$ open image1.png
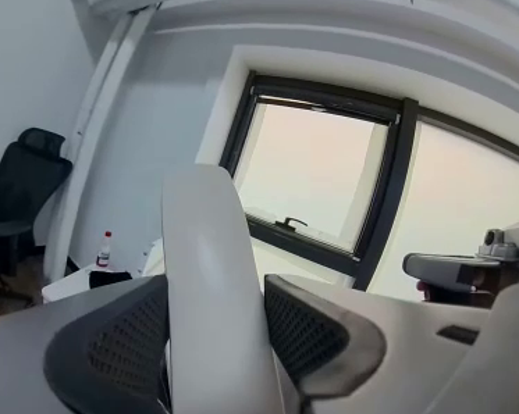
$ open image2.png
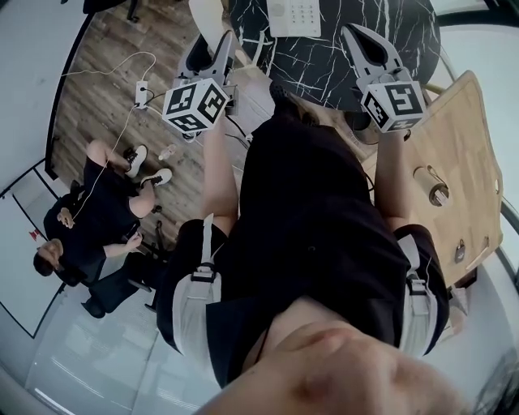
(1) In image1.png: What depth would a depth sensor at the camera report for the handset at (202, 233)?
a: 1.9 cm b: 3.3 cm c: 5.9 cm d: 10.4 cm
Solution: d
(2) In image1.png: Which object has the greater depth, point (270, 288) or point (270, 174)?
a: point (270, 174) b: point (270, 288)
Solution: a
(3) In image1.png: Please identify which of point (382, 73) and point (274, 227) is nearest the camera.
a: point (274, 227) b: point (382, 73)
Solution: b
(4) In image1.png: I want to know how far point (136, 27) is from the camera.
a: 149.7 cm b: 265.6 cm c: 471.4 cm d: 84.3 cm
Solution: d
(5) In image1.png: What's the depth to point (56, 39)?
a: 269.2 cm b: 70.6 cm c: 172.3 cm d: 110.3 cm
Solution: b
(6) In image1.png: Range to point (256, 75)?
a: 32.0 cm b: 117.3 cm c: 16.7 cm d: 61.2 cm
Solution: b
